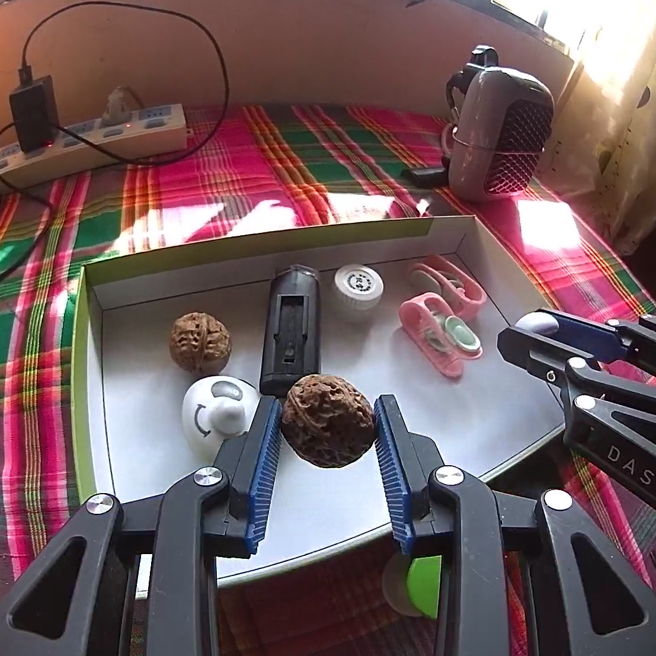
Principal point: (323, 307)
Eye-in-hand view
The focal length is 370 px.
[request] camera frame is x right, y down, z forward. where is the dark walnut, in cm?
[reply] [0.1, 3.4, 10.5]
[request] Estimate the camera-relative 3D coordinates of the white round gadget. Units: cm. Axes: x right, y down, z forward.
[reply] [-4.2, 3.9, 12.8]
